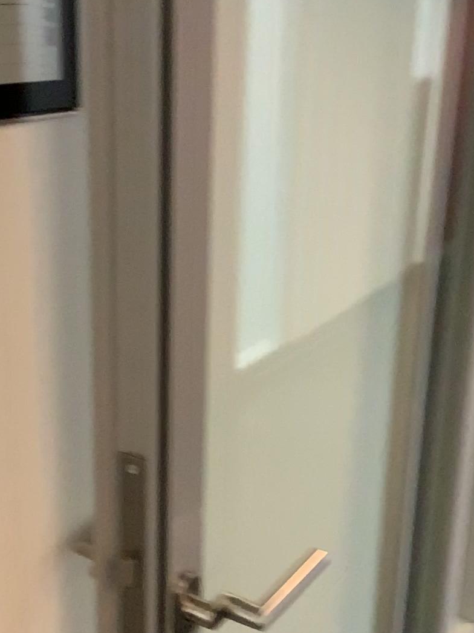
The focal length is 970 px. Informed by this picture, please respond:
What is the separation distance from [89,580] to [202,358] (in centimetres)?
29

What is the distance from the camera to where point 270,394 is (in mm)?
1303

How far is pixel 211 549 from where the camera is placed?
1.28 metres

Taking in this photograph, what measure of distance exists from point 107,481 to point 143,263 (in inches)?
10.0

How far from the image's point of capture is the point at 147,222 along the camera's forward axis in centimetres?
80

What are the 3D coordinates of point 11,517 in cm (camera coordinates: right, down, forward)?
(-22, 20, 96)

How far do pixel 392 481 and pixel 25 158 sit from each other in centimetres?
107

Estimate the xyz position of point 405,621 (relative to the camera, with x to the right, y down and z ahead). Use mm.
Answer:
(317, 573, 1843)

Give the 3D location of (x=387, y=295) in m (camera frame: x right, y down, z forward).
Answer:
(0.24, -0.03, 1.55)

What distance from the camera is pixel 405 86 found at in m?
1.44

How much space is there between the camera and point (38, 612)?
988mm

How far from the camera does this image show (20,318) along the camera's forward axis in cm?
90

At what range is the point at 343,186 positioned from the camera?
53.1 inches

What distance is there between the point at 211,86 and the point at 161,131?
9 cm

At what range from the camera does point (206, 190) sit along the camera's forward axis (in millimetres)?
859

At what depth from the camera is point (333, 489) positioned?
1.53m
